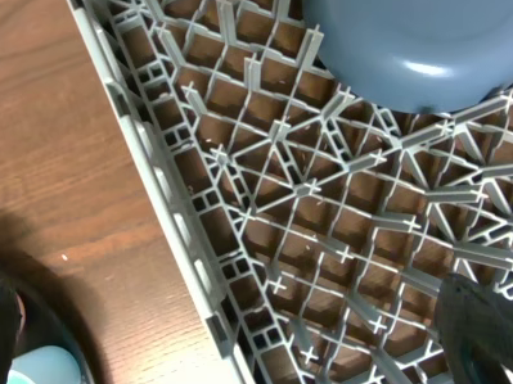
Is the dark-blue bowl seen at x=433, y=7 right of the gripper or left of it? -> right
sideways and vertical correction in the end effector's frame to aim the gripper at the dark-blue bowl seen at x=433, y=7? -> 15.4 cm to the right / 4.6 cm up
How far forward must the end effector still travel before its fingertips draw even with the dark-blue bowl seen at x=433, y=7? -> roughly 25.5 cm
